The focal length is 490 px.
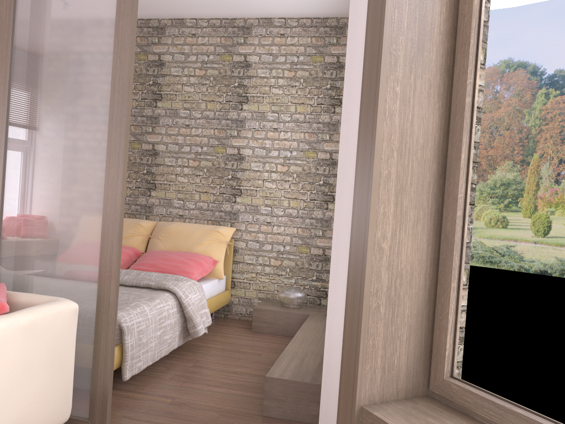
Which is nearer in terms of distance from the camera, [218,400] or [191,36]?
[218,400]

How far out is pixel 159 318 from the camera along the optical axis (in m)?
3.52

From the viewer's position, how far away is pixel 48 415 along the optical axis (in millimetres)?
2148

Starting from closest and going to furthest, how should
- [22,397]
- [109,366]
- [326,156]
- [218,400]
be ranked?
[22,397], [109,366], [218,400], [326,156]

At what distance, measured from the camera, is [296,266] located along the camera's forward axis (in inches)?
203

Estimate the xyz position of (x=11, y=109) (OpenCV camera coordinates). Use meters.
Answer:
(-1.43, -0.54, 2.59)

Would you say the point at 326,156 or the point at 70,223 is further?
the point at 326,156

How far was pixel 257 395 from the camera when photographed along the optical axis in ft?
10.6

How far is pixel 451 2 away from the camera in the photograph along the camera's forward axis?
2.10m

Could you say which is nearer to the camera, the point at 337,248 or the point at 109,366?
the point at 337,248

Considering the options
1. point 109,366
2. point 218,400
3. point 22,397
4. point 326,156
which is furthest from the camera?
point 326,156

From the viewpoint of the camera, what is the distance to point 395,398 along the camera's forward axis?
2.06m

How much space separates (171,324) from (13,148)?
1722mm

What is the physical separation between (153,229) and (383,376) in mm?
3839

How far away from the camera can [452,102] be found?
209 cm

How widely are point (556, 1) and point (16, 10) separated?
2.55m

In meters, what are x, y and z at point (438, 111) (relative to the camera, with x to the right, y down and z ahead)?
(0.67, -0.43, 2.10)

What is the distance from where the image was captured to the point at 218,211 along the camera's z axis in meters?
5.33

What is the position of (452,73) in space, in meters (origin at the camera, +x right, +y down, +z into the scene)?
(0.74, -0.60, 2.12)

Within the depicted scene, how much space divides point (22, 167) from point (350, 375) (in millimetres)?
1966

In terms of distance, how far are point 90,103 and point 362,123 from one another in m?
1.41

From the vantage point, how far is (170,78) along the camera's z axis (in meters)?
5.44

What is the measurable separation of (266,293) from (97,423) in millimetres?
2857
